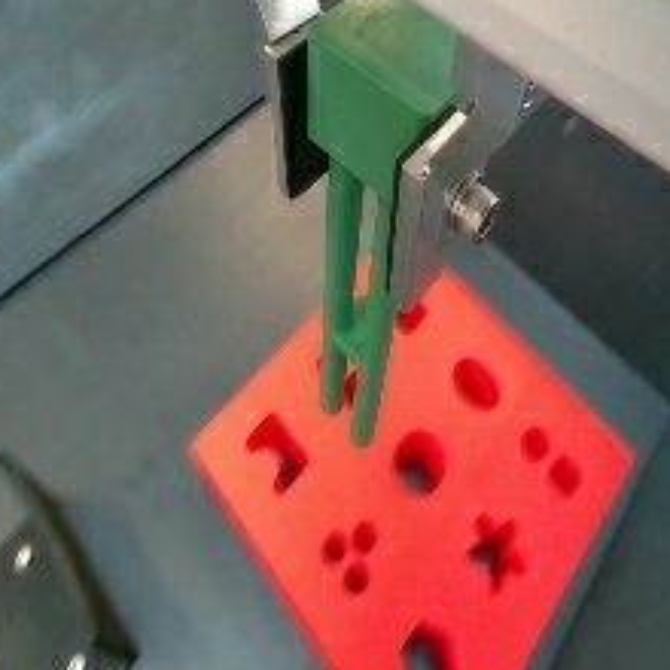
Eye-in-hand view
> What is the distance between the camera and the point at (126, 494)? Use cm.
~37.8 centimeters
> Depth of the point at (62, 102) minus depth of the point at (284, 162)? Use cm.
~31.5 centimeters
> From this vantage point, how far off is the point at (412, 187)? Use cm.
~10.7 centimeters
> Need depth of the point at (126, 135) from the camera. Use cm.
~49.1 centimeters
